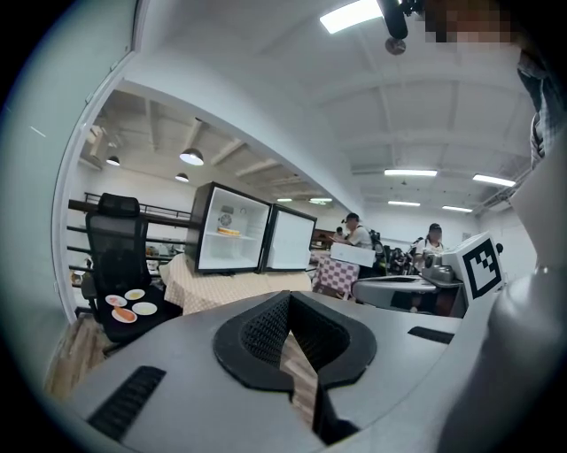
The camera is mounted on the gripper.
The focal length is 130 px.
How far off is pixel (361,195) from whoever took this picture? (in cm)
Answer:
~517.2 cm
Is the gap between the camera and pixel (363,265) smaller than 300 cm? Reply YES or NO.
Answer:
YES
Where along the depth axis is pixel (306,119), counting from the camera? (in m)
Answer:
~2.236 m
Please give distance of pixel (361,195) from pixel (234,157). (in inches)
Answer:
~205.5 in
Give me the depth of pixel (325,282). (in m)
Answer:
~1.876 m
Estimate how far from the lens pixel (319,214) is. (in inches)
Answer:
~230.6 in
